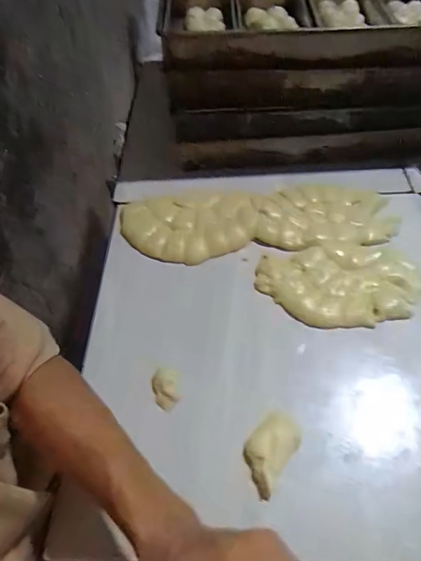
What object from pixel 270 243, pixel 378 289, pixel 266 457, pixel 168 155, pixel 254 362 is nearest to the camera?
pixel 266 457

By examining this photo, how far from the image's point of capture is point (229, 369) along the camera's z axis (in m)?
0.723

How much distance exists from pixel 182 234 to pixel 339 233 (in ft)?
0.786

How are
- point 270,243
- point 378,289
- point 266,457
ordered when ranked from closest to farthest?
point 266,457, point 378,289, point 270,243

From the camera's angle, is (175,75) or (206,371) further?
(206,371)

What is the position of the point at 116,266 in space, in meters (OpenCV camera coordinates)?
(-0.165, -0.024, 0.716)

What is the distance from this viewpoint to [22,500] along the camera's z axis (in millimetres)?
355

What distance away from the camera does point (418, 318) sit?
525 mm

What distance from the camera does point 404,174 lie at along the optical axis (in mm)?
709

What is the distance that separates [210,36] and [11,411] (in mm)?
520

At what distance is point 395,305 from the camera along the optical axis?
53.8cm

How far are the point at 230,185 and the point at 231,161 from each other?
6.6 cm

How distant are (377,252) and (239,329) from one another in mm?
256

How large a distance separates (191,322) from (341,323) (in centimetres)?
28.7

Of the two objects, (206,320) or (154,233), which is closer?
(154,233)

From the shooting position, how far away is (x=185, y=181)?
0.705 metres

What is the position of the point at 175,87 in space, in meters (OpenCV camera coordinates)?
(-0.057, -0.315, 0.662)

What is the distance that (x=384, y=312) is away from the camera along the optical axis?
0.534 m

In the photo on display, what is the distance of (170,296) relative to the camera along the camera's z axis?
0.722 m

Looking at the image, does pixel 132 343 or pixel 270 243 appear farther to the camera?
pixel 132 343

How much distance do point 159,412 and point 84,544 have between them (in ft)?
1.186

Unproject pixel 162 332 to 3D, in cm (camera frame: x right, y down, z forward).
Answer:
(-8.8, 9.6, 74.8)

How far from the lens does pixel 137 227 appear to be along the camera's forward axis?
644 mm
